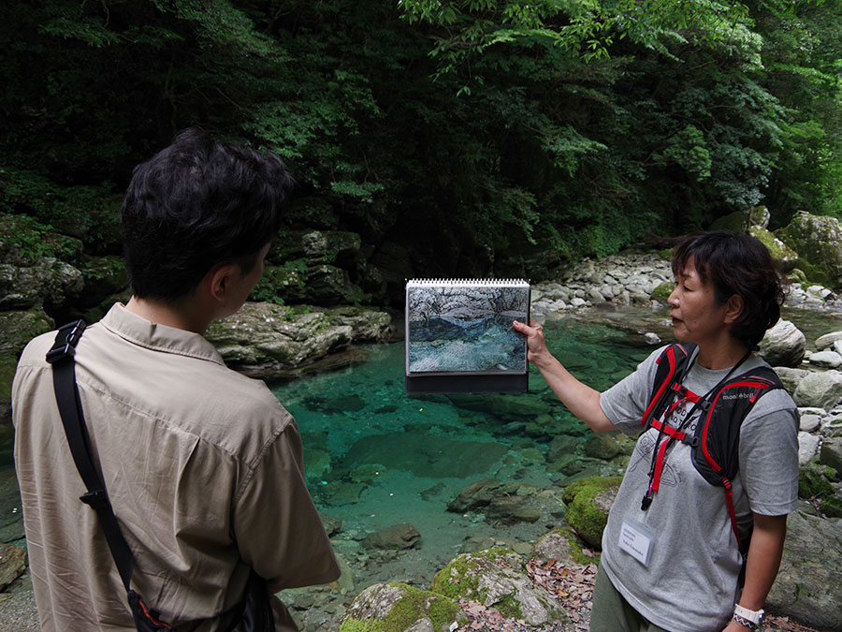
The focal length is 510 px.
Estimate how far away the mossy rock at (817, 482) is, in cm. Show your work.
Endpoints: (798, 480), (835, 480)
Physical span ≈ 29.5 cm
Span in pixels = 835 - 798 = 37 px
Distance from the camera = focal length × physical span / span in pixels = 510 × 29.5 / 37 = 406.6 cm
